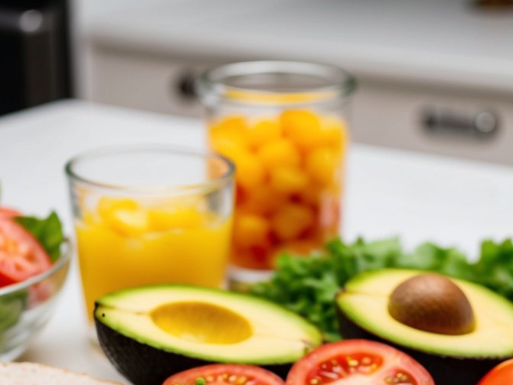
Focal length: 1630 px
In this image, the depth of the avocado half at (196, 332) is roughly 0.776 m.
A grasp on the glass cup at (279, 154) requires a jaw opening of about 0.073 m.
Along the camera's viewing axis, the glass cup at (279, 154) is 0.878 m out.
At its longest, the glass cup at (279, 154) measures roughly 0.113 m.
A ruler laid along the avocado half at (196, 332) would read about 0.103 m.
